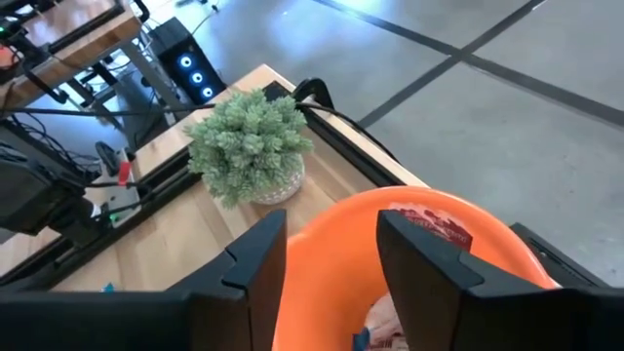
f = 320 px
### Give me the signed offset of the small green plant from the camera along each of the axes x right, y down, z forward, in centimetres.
-6.5, -2.9, 33.6

